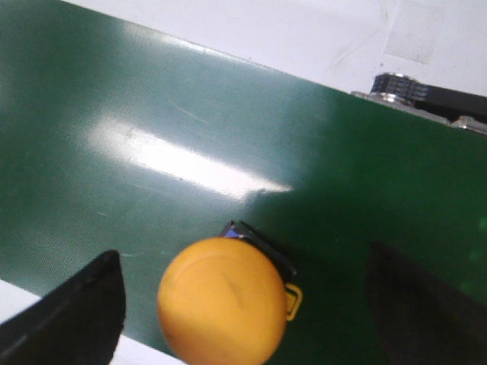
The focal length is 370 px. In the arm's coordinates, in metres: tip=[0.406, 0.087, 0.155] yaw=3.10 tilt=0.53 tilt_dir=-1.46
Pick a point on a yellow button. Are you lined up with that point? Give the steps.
Yellow button: at (222, 299)
Spot straight below the gripper: (250, 276)
Error right in the picture ≈ -0.009 m
Error up in the picture ≈ -0.006 m
Picture right, in the arm's axes = (cos(yaw), sin(yaw)) = (cos(3.10), sin(3.10)) = (-0.999, 0.042)
Picture up, in the arm's axes = (-sin(yaw), cos(yaw)) = (-0.042, -0.999)
Move = error right × picture right + error up × picture up = -0.009 × (-0.999, 0.042) + (-0.006) × (-0.042, -0.999) = (0.009, 0.006) m
New position = tip + move = (0.406, 0.087) + (0.009, 0.006) = (0.415, 0.093) m
Length of the move = √(0.009² + 0.006²) = 0.011 m
Lined up (within 0.02 m)? 0.011 < 0.02, so yes
